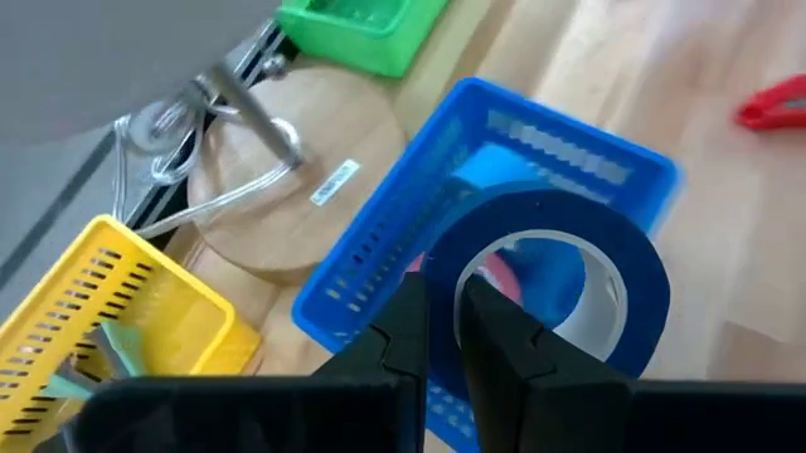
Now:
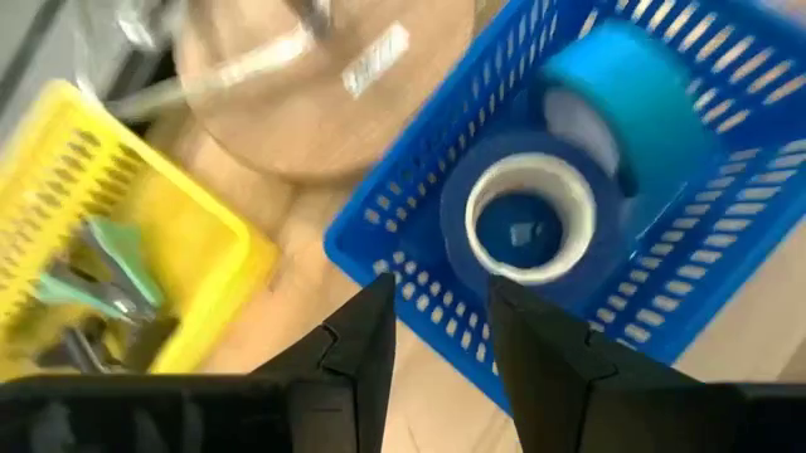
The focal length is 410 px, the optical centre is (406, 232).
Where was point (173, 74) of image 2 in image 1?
[185, 207]
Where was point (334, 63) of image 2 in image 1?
[304, 185]
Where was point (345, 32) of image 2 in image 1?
[313, 164]
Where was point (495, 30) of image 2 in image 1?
[412, 154]
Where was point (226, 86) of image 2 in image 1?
[223, 206]
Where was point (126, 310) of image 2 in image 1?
hidden
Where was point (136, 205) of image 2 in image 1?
[142, 308]
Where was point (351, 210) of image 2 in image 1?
[314, 283]
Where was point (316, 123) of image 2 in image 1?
[291, 230]
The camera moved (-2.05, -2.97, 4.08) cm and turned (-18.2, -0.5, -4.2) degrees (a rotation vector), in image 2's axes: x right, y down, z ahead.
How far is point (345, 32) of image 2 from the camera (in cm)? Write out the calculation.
In image 1: (313, 164)
Lens distortion: small
Without the rotation = (313, 164) rotated by (18.2, 0.5, 4.2) degrees = (317, 10)
Parallax in x = 317 - 345 = -28 px
Pixels from centre = 317 - 406 = -89 px
Depth = (focal length × move right - pixels from centre × move ahead) / parallax = (410 × (-2.05) - (-89) × 4.08) / (-28) = (-840.5 - (-363.12)) / (-28) = -477.38 / (-28) = 17.0 cm
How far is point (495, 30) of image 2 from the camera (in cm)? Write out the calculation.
In image 1: (412, 154)
Lens distortion: small
Without the rotation = (412, 154) rotated by (18.2, 0.5, 4.2) degrees = (428, 6)
Parallax in x = 428 - 495 = -67 px
Pixels from centre = 428 - 406 = 22 px
Depth = (focal length × move right - pixels from centre × move ahead) / parallax = (410 × (-2.05) - 22 × 4.08) / (-67) = (-840.5 - 89.76) / (-67) = -930.26 / (-67) = 13.9 cm
